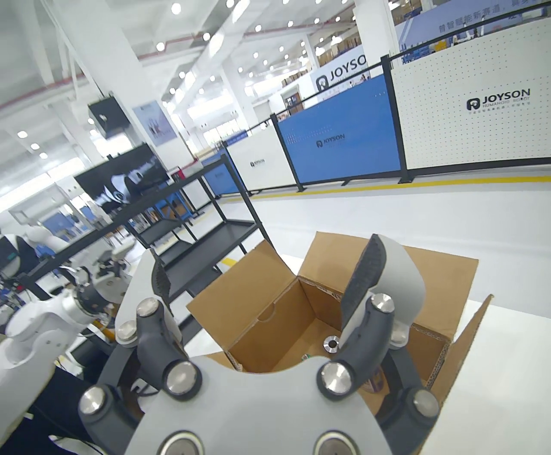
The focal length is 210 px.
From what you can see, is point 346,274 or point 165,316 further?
point 346,274

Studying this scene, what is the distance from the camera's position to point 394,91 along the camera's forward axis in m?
1.843

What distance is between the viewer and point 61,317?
0.352 metres

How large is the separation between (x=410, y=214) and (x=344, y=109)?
1.372 metres

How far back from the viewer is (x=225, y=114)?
529.7 cm

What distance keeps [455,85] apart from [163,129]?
3661mm

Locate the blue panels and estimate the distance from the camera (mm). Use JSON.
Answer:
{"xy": [340, 132], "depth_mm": 2447}

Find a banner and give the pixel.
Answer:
(456, 21)

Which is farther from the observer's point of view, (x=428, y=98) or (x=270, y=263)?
(x=428, y=98)

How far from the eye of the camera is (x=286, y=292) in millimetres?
480

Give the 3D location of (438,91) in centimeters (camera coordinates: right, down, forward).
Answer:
(141.2, -113.5, 161.6)

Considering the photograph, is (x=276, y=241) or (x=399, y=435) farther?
(x=276, y=241)

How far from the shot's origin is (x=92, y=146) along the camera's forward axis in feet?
11.992

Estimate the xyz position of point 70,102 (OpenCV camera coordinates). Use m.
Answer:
(-3.562, -2.226, 3.407)

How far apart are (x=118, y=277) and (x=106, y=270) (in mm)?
24

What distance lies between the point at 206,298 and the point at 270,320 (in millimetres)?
146

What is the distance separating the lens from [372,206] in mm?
2050

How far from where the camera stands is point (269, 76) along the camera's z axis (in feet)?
17.565

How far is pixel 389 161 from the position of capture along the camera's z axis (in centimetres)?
224.6
